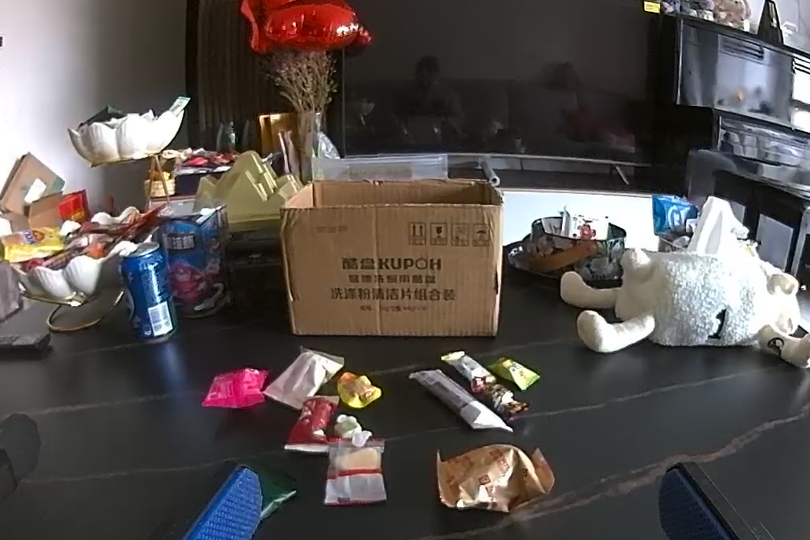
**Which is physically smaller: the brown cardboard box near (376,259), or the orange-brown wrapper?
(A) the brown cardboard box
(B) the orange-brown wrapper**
B

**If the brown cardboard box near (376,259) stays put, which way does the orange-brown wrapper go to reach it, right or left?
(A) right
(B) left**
B

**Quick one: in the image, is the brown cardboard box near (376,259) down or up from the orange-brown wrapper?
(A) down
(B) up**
B

